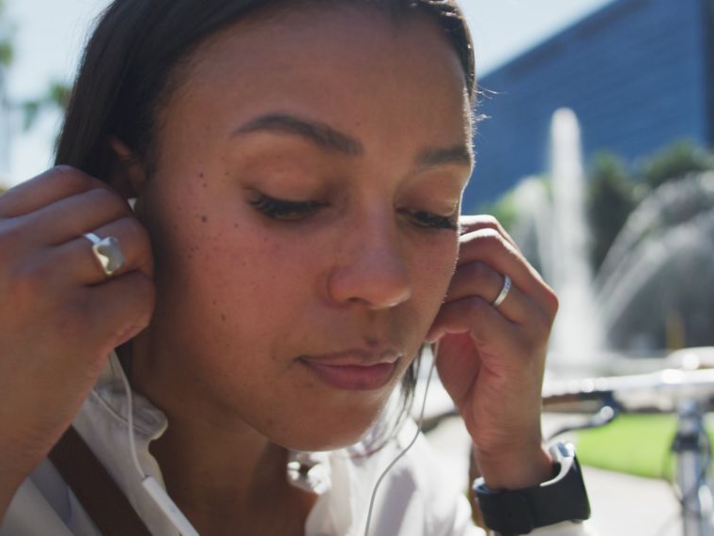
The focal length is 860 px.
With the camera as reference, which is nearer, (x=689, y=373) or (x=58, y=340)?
(x=58, y=340)

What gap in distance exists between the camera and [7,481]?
3.43 ft

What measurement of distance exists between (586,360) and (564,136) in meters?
29.9

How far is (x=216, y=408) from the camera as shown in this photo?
147cm

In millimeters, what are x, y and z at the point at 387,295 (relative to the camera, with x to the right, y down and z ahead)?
(44, 40, 1227)

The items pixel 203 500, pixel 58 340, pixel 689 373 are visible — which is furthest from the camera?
pixel 689 373

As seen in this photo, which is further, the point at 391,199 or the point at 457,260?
the point at 457,260

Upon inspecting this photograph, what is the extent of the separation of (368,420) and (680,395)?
1575 millimetres

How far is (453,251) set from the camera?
1441 mm

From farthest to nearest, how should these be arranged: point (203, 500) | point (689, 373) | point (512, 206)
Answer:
point (512, 206) → point (689, 373) → point (203, 500)

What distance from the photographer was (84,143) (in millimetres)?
1398

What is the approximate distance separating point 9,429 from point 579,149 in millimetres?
75766

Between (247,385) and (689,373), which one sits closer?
(247,385)

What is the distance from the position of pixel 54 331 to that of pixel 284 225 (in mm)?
344

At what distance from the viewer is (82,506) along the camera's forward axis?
1297mm

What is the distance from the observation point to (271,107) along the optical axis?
1.21m

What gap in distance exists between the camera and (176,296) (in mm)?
1295

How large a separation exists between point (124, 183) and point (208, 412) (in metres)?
0.41

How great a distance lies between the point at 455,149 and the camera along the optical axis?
1367 millimetres

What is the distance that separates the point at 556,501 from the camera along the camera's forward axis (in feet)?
5.56

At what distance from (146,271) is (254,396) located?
0.25 metres

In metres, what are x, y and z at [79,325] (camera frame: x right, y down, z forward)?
(-0.34, 0.07, 1.06)

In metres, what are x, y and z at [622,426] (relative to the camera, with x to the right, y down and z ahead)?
(2.76, 1.65, 8.79)
